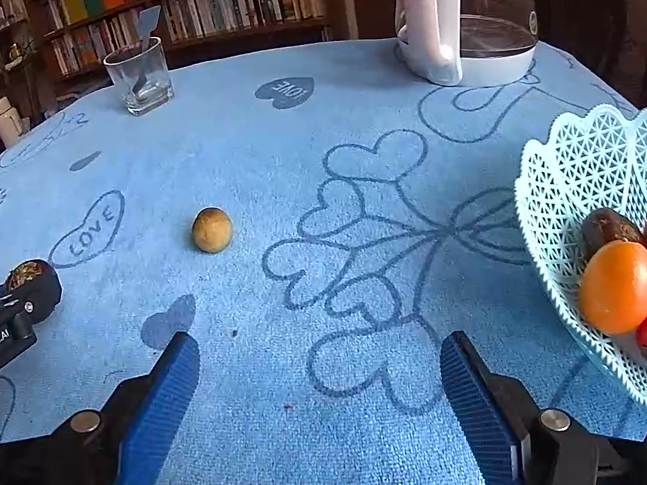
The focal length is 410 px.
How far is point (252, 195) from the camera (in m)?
0.280
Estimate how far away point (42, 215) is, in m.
0.308
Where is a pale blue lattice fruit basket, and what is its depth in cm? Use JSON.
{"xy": [602, 157], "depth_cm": 20.7}
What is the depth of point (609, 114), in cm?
20.1
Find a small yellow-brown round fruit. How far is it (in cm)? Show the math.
Position in the image: (210, 230)
Endpoints: (211, 207), (211, 252)
Size in the image = 252 − 207 = 45 px
True size ≈ 2.7 cm
Distance = focal length × true size ÷ size in the image = 410 × 2.7 ÷ 45 = 24.6 cm
